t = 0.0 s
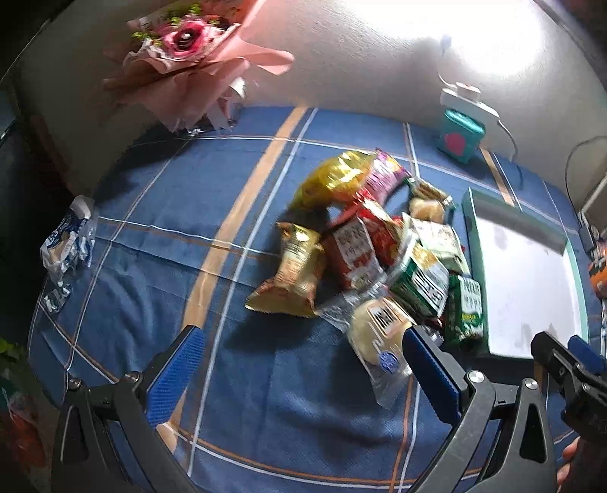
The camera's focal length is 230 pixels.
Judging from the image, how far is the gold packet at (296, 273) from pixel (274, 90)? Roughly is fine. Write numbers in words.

Eighteen inches

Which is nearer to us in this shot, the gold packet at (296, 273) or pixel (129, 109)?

The gold packet at (296, 273)

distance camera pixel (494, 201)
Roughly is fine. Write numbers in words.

Ten inches

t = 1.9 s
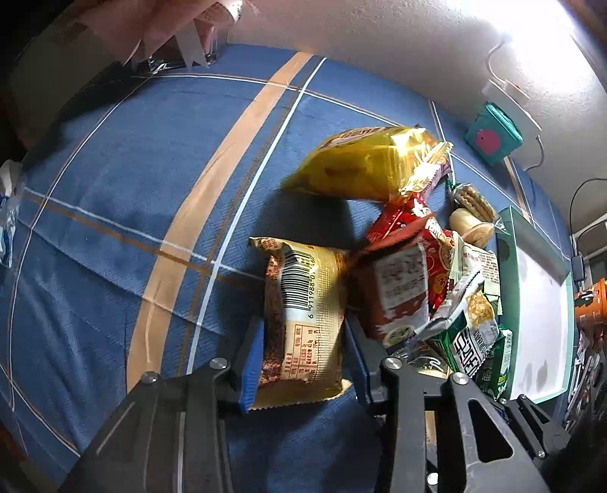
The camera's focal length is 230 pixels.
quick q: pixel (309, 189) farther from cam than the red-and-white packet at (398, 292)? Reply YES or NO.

YES

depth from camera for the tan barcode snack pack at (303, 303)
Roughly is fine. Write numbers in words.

Four inches

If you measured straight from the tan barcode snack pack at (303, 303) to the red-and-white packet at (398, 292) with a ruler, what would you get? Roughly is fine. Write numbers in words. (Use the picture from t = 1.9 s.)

Two inches

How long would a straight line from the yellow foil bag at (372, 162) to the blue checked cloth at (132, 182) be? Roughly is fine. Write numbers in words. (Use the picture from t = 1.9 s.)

Seven inches

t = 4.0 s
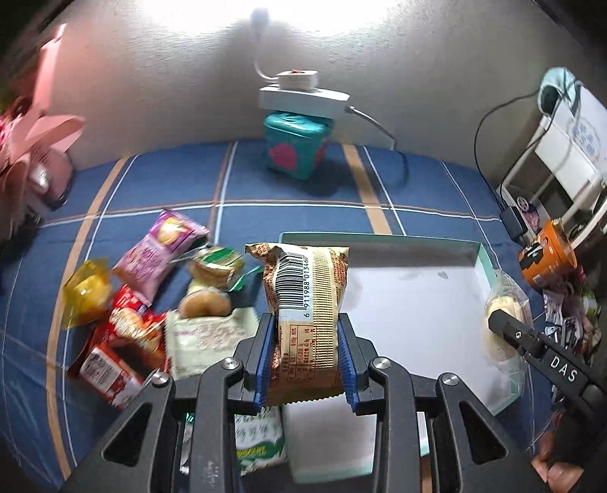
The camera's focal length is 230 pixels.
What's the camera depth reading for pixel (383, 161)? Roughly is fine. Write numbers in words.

Fifteen inches

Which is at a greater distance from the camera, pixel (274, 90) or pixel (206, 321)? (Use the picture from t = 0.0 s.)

Pixel (274, 90)

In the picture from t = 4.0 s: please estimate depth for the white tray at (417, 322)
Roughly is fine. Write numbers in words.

Nine inches

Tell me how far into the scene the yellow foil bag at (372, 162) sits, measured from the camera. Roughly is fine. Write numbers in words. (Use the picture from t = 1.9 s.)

Five inches

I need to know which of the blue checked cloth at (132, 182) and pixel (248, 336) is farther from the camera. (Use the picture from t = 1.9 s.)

The blue checked cloth at (132, 182)

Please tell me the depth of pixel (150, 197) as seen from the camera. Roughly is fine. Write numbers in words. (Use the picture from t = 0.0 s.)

Twelve inches

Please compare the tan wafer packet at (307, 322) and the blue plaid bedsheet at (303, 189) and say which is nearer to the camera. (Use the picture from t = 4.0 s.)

The tan wafer packet

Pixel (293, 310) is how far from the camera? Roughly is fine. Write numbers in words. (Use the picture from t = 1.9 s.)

Four inches

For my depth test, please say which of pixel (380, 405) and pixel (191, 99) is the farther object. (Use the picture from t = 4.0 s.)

Pixel (191, 99)

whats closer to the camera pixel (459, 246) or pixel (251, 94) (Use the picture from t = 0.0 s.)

Pixel (459, 246)

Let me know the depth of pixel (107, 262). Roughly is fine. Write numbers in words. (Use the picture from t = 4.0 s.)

Nine inches

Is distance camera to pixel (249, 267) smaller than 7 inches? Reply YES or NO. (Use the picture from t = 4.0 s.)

NO

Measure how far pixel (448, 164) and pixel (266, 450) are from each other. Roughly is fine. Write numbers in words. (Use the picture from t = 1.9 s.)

Twelve inches

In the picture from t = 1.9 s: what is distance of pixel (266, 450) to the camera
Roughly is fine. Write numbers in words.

Four inches

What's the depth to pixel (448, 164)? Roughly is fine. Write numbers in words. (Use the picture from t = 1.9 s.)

Eight inches

